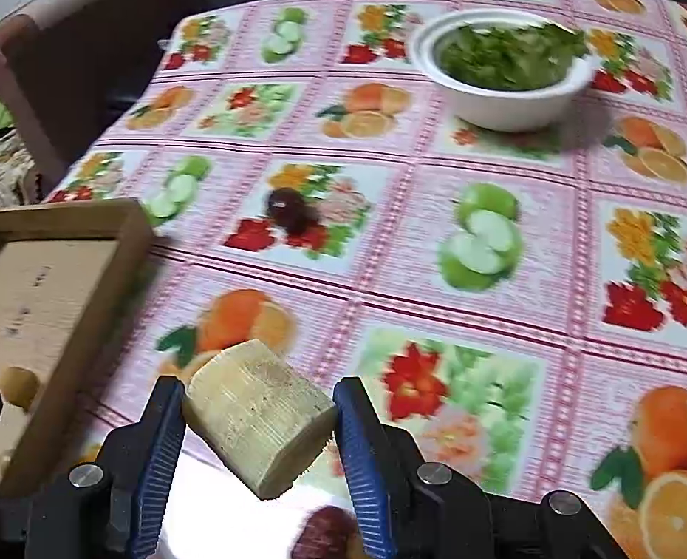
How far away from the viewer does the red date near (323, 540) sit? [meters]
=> 0.159 m
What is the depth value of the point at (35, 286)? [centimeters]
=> 30.3 cm
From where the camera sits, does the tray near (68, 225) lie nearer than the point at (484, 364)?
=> no
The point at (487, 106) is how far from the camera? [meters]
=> 0.288 m
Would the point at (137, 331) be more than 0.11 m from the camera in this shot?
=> yes
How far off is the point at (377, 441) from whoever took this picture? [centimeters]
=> 9.3 cm
